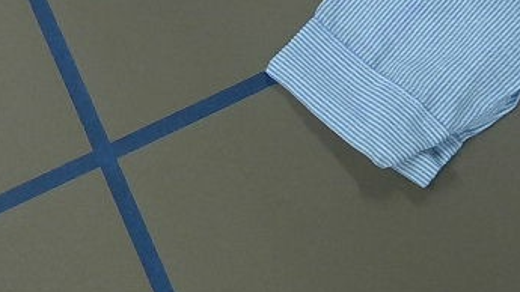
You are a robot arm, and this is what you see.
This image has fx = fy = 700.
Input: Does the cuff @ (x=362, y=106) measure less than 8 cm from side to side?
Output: yes
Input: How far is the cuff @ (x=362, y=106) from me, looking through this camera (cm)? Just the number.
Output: 40
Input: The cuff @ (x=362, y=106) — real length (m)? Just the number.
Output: 0.11
